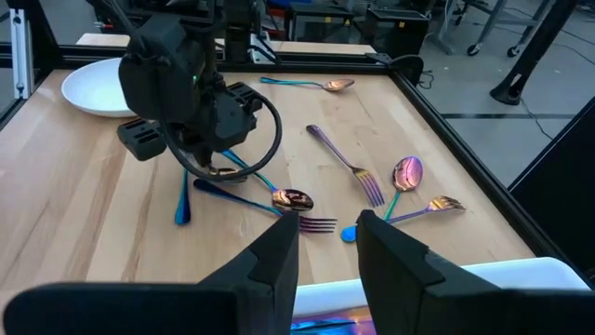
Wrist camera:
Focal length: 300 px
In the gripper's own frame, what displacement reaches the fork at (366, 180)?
right: 8.8 cm, then down: 11.7 cm, then forward: 31.7 cm

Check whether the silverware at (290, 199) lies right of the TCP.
no

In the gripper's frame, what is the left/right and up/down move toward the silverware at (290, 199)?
left: 2.3 cm, then down: 12.1 cm

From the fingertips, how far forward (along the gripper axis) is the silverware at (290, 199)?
approximately 26.0 cm

